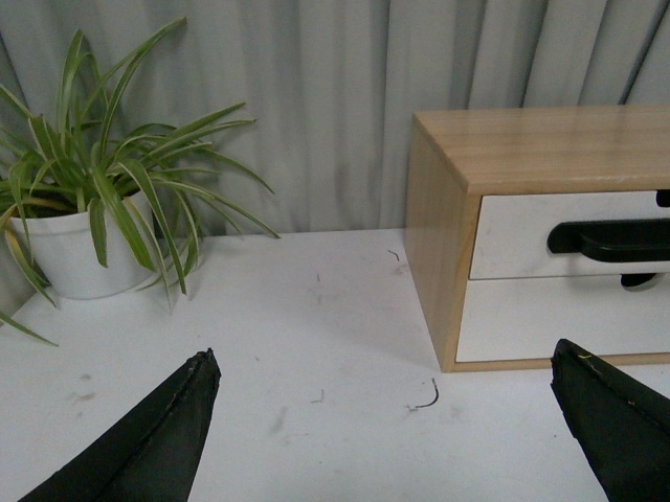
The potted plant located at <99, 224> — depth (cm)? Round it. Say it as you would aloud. forty-two centimetres
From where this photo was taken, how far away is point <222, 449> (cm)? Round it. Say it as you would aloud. thirty-six centimetres
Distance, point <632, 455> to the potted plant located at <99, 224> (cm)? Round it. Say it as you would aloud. forty-five centimetres
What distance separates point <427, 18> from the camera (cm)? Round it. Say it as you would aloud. fifty-two centimetres
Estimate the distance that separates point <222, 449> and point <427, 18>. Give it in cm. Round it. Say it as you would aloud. fifty-four centimetres
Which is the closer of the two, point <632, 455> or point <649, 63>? point <632, 455>
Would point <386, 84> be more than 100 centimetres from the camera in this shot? no
